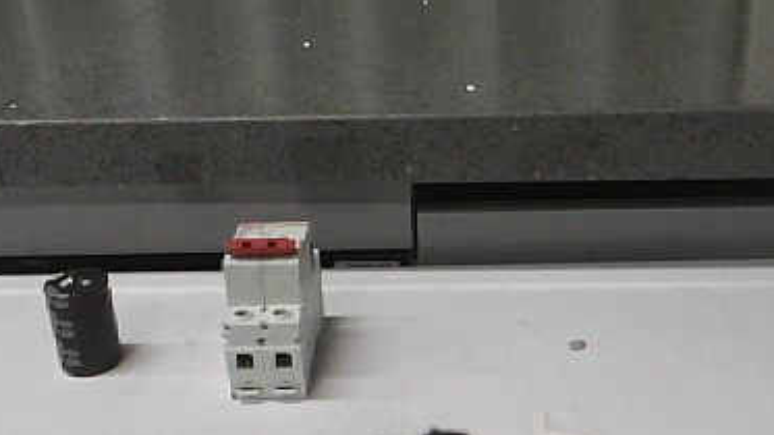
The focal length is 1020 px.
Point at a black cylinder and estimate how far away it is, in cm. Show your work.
Position in the image: (77, 295)
Opposite edges: (72, 270), (93, 373)
Span in the image = sqrt((93 - 72)**2 + (373 - 270)**2) = 105 px
Real span ~ 5.2 cm
Depth = focal length * real span / span in the image = 1020 * 5.2 / 105 = 50.5 cm
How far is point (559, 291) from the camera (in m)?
0.564
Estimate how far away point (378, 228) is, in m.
0.603
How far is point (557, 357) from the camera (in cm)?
50.3
